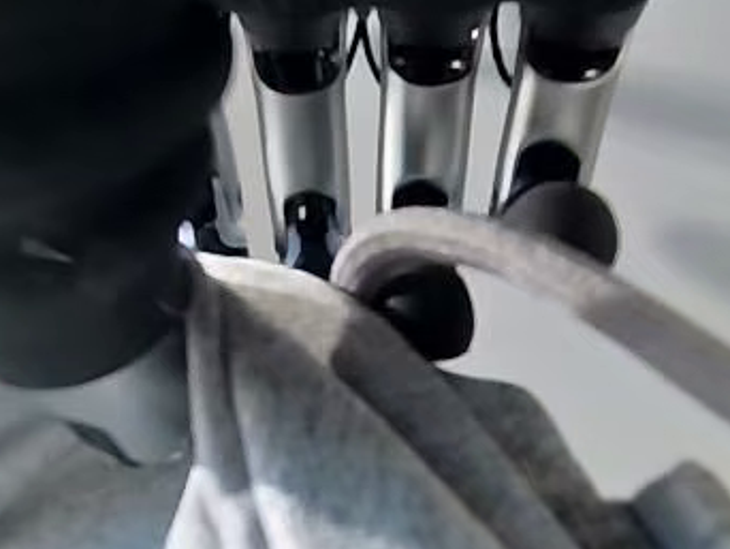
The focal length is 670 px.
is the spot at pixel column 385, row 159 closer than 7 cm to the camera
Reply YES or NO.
NO
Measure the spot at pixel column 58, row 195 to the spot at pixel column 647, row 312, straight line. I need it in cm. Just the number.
6.2
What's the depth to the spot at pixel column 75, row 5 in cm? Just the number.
5.3
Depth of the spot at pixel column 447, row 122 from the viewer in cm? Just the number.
14.1
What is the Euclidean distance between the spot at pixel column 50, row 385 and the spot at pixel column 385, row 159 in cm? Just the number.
8.9
